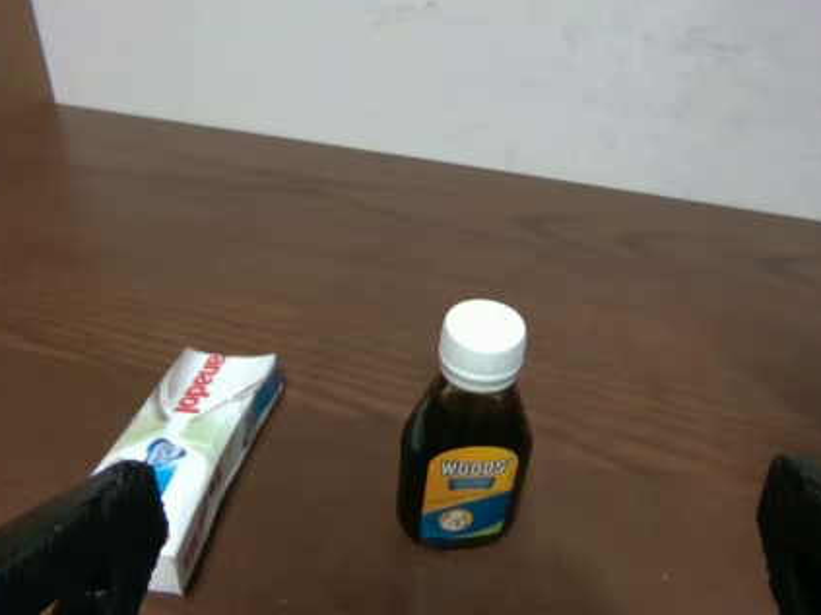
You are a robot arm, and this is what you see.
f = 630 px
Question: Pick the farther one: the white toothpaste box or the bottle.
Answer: white toothpaste box

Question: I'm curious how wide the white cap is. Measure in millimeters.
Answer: 29

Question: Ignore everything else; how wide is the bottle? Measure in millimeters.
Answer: 47

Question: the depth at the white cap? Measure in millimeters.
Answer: 222

